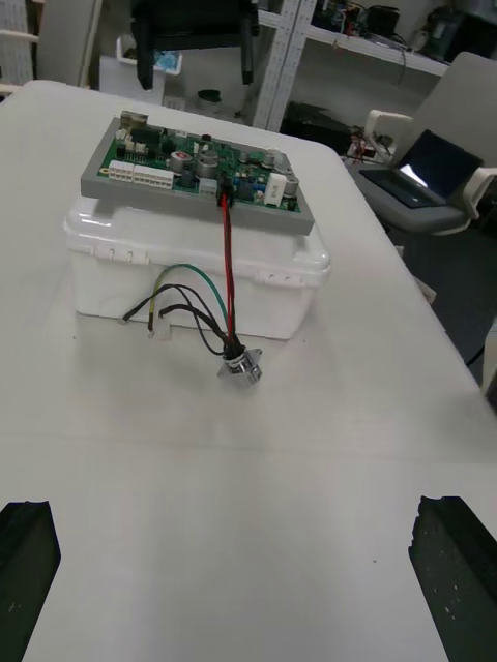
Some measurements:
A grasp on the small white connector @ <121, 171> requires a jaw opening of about 20 mm.
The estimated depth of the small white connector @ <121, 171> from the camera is 325 mm.
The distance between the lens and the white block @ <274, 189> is 343 mm.
